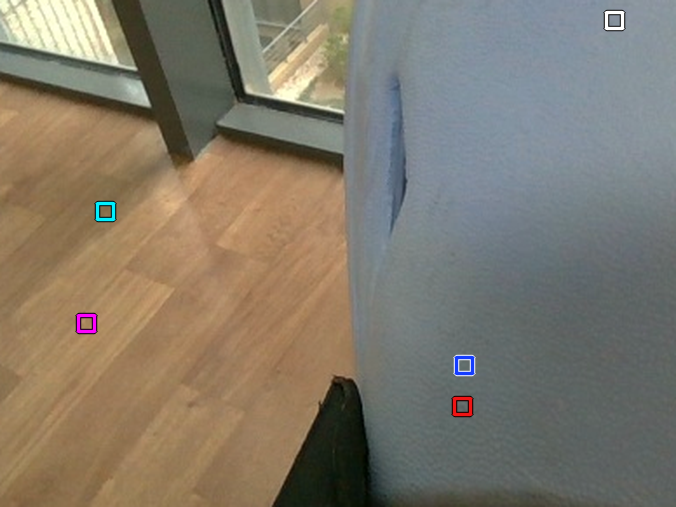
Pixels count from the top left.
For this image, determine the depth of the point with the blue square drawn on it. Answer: Somewhere near 7.1 centimeters.
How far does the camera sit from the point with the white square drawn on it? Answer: I'd estimate 8.3 centimeters.
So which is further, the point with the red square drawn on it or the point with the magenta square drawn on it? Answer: Looks like the point with the magenta square drawn on it.
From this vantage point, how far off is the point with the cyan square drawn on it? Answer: Roughly 118.5 centimeters from the viewpoint.
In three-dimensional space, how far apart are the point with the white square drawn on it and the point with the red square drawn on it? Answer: Best guess: 4.9 centimeters.
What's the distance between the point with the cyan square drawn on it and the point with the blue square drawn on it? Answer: Estimated: 119.1 centimeters.
